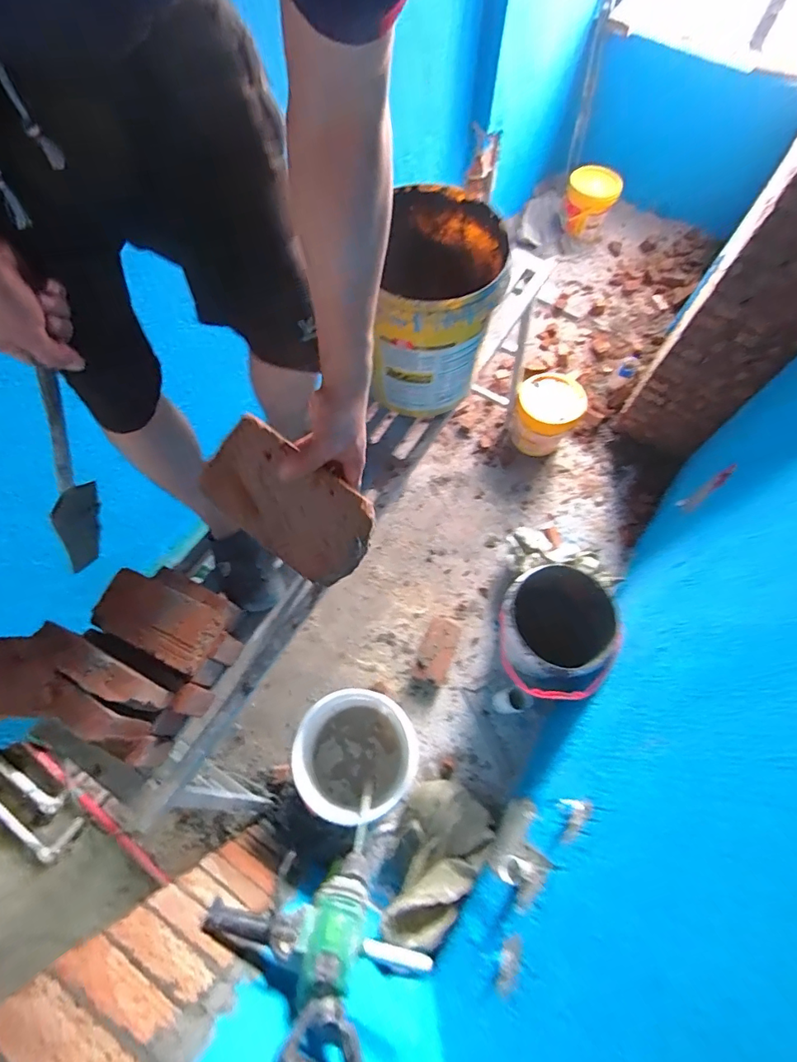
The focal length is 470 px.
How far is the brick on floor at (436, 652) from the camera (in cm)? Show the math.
Edge pixels: (448, 618), (426, 682)
Physical span ≈ 23.6 cm
Apparent span = √((448 − 426)² + (682 − 618)²) = 68 px
Depth = focal length × physical span / apparent span = 470 × 23.6 / 68 = 163.1 cm
